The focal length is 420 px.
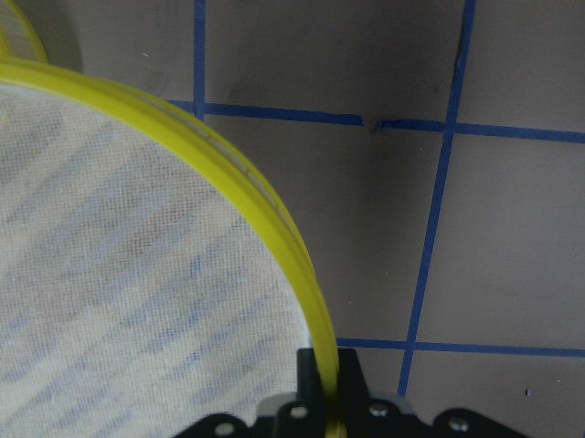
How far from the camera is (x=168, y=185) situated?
14.2 cm

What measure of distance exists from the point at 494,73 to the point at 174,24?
0.956 feet

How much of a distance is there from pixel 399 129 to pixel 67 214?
1.050 ft

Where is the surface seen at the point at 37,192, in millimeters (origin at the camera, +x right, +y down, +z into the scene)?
(-88, -8, 142)

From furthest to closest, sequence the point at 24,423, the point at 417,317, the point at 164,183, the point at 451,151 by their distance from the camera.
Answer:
the point at 417,317
the point at 451,151
the point at 24,423
the point at 164,183

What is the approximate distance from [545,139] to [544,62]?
71mm

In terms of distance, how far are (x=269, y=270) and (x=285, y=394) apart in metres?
0.042

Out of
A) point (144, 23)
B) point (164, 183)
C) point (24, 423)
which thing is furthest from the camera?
point (144, 23)

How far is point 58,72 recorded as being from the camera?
0.114 m

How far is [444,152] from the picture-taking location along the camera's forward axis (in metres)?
0.407

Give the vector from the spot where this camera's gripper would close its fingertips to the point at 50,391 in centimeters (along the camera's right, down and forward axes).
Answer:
(-10.6, 0.8, 0.2)

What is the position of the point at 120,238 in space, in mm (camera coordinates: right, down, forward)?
(-62, 8, 148)

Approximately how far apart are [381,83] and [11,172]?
32.0 cm

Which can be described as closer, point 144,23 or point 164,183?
point 164,183

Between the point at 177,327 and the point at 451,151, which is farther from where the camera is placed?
the point at 451,151

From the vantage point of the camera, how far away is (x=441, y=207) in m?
0.423

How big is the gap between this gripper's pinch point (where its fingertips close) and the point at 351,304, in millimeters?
297

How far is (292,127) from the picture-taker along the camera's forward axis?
39.6 centimetres

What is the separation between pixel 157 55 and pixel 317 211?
0.205m

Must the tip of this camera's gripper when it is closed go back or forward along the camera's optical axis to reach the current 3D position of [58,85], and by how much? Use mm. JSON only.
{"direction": "back", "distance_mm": 50}

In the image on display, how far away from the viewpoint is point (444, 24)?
37.4 centimetres

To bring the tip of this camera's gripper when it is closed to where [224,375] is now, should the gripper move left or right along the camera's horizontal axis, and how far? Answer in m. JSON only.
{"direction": "left", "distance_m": 0.039}

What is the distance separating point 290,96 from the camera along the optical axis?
388 millimetres

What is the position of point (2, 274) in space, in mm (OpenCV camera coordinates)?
(-105, 21, 150)

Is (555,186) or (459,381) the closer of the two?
(555,186)

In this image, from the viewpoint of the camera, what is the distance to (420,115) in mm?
396

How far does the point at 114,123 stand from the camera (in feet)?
0.439
